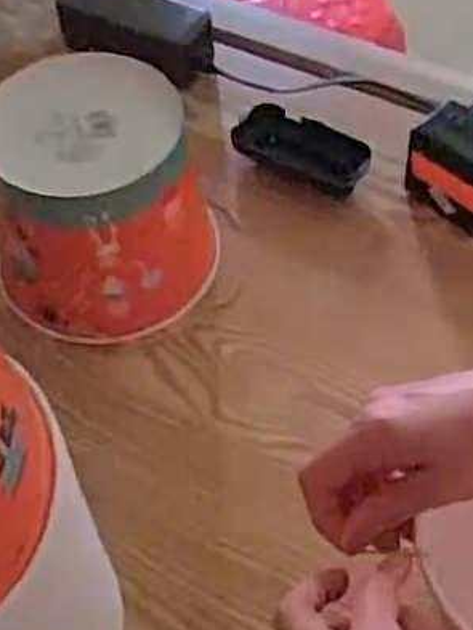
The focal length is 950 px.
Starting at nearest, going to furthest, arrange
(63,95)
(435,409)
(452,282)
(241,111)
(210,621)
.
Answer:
(435,409)
(210,621)
(63,95)
(452,282)
(241,111)

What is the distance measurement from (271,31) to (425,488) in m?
0.543

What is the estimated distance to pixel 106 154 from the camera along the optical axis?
598 millimetres

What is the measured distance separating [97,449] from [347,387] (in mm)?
170

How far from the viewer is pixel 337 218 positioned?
2.379 ft

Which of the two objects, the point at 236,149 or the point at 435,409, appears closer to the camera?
the point at 435,409

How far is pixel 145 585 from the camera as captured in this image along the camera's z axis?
1.857ft

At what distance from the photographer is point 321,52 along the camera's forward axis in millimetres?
846

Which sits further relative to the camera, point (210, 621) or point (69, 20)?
point (69, 20)

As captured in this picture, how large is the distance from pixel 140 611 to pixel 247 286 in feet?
0.789

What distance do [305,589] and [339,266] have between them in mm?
333

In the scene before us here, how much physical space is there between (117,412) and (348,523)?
0.231 m

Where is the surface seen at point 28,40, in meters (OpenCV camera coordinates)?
(-0.182, -0.241, 0.840)

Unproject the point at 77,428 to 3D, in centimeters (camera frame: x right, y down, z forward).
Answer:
(-10.1, 7.3, 61.7)

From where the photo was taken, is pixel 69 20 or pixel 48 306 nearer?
pixel 48 306

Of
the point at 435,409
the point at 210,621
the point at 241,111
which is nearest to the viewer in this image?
the point at 435,409

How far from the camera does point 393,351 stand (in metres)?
0.659

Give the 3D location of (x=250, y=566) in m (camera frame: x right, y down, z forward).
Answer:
(0.009, 0.151, 0.577)

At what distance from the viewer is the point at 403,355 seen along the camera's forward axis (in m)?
0.656

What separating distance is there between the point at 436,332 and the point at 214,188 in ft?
0.673

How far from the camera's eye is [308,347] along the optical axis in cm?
66.2

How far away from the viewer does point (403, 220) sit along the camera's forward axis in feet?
2.377

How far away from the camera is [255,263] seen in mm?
697
